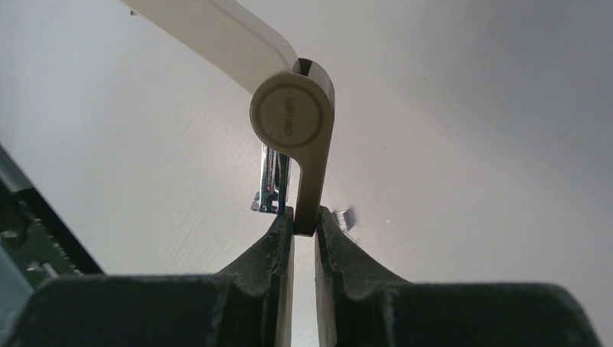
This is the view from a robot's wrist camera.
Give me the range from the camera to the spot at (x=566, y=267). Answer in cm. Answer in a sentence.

In camera coordinates, the spot at (x=566, y=267) has a depth of 17.5 cm.

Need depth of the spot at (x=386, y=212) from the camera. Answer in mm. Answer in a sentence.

From where the picture was taken, the spot at (x=386, y=212) is about 213 mm away.

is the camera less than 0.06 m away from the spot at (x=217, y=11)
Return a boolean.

false

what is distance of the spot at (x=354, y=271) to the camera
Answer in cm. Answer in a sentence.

The spot at (x=354, y=271) lies at roughly 7.8 cm from the camera.

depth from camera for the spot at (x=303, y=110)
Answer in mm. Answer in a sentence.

In this image, the depth of the spot at (x=303, y=110) is roughly 98 mm.

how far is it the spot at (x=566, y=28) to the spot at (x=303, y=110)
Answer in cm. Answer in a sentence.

The actual distance between the spot at (x=566, y=28) and the spot at (x=303, y=110) is close to 14.4 cm.

